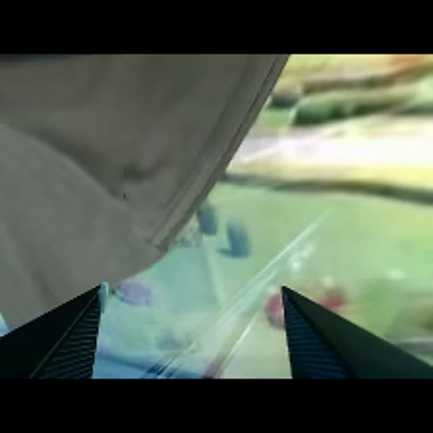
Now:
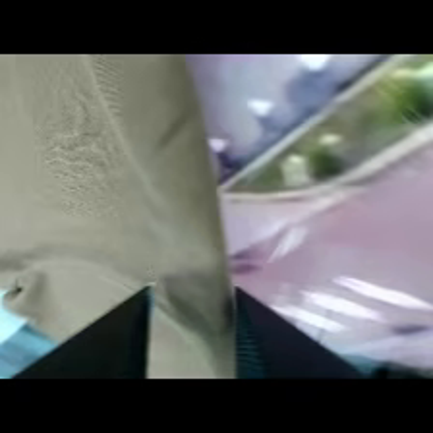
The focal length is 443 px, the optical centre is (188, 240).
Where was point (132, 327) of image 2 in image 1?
on the gripper
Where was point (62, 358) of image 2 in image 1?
on the gripper
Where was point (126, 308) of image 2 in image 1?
on the gripper
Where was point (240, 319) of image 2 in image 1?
on the gripper
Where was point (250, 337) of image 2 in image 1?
on the gripper
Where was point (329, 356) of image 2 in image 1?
on the gripper
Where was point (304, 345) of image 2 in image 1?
on the gripper
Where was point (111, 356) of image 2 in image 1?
on the gripper
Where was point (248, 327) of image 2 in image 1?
on the gripper
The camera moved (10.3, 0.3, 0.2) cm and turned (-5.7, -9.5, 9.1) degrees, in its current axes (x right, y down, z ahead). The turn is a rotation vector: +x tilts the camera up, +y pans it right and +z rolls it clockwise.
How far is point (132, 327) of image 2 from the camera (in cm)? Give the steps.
Same point in image 1: it moves with the camera, so can't triangulate
Depth by eye: about 12.4 cm
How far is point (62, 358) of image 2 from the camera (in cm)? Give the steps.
Same point in image 1: it moves with the camera, so can't triangulate
Depth by eye: about 10.3 cm
